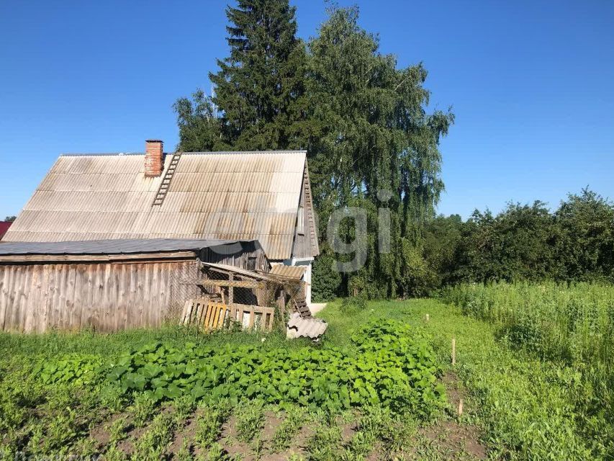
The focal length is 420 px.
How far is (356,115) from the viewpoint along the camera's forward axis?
863 inches

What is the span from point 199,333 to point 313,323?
2.88 m

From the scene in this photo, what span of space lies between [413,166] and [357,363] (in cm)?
1702

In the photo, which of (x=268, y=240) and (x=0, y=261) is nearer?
(x=0, y=261)

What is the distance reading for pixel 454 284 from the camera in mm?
21235

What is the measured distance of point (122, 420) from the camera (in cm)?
503

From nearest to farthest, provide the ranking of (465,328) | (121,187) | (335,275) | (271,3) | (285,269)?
1. (465,328)
2. (285,269)
3. (121,187)
4. (335,275)
5. (271,3)

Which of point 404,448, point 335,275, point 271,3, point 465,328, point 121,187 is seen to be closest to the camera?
point 404,448

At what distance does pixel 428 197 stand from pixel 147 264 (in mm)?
15800

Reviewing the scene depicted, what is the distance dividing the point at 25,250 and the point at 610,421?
42.0 ft

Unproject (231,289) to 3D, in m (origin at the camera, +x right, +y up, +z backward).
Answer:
(-1.95, -1.51, -10.71)

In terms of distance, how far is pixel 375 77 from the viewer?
22.5 m

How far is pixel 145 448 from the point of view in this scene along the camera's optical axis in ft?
14.7

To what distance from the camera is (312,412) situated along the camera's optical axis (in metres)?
5.71

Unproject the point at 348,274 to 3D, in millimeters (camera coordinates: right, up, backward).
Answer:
(2267, -2409, -22733)

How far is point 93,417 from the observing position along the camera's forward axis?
5383 mm

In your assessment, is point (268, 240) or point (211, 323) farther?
point (268, 240)

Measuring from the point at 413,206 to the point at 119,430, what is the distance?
62.7 ft

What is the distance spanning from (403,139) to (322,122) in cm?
514

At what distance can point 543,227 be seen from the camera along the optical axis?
19202 mm

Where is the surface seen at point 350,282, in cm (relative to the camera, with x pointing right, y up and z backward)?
(231, -280, -2242)

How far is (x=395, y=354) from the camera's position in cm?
715

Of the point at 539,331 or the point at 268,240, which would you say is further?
the point at 268,240
